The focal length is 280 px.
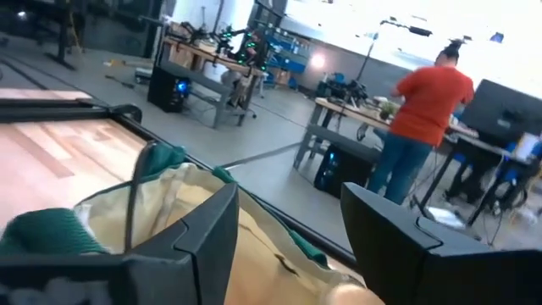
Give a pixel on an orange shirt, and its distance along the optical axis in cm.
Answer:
[430,110], 227.2 cm

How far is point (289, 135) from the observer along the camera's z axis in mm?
4543

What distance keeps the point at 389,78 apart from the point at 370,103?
1.090m

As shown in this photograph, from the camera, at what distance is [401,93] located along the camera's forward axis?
2.411m

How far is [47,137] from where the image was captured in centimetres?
48.9

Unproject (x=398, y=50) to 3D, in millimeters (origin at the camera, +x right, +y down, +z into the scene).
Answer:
(1884, -1467, 3991)

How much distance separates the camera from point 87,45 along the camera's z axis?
434.2 centimetres

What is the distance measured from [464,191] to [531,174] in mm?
712

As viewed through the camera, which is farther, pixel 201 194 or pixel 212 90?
pixel 212 90

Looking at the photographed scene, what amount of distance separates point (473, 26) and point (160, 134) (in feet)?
13.764

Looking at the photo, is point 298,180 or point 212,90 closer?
point 298,180

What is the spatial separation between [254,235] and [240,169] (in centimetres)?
254.0

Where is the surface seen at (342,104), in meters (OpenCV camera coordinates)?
(0.786, -0.497, 2.955)

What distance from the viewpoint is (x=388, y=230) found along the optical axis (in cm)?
7.2

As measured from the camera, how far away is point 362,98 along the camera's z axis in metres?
3.253

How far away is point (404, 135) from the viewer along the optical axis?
237.8cm

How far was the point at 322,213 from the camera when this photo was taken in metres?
2.481

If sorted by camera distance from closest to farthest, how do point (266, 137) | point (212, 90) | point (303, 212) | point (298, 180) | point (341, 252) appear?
1. point (341, 252)
2. point (303, 212)
3. point (298, 180)
4. point (212, 90)
5. point (266, 137)
